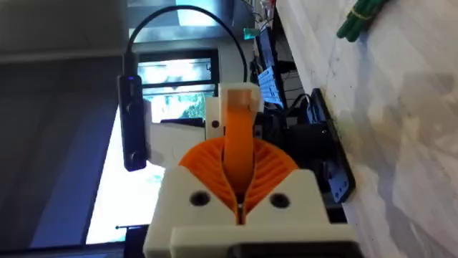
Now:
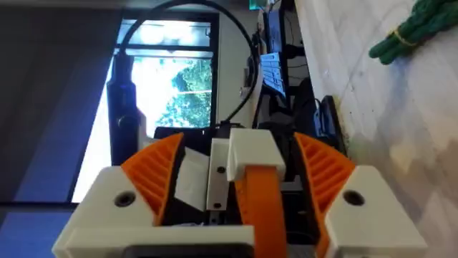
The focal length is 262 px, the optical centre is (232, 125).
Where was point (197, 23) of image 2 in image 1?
[197, 59]
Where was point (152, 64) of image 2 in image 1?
[158, 104]
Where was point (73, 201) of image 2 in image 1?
[87, 242]
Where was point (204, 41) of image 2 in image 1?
[205, 75]
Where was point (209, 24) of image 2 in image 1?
[209, 59]
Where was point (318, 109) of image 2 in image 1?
[309, 103]
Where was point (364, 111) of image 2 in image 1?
[345, 90]
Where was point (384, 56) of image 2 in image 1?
[349, 35]
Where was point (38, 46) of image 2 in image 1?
[51, 96]
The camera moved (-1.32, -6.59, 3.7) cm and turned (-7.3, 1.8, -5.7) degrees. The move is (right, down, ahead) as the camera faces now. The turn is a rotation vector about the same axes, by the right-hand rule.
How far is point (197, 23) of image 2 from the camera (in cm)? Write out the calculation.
Same point in image 1: (197, 59)
Lens distortion: small
With the camera's turn undone = (197, 59) rotated by (7.3, -1.8, 5.7) degrees = (196, 18)
Shift in y = 18 - 23 = -5 px, too small to triangulate
Estimated depth ~ 309.9 cm
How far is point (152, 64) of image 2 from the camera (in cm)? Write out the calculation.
Same point in image 1: (158, 104)
Lens distortion: small
With the camera's turn undone = (158, 104) rotated by (7.3, -1.8, 5.7) degrees = (152, 62)
Shift in y = 62 - 64 = -2 px, too small to triangulate
Estimated depth ~ 300.3 cm
